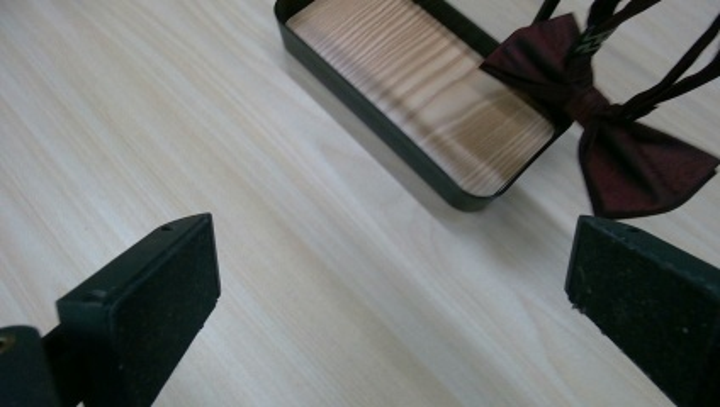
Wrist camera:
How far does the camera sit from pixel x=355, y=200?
Around 241 mm.

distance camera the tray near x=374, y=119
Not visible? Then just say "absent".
244 mm.

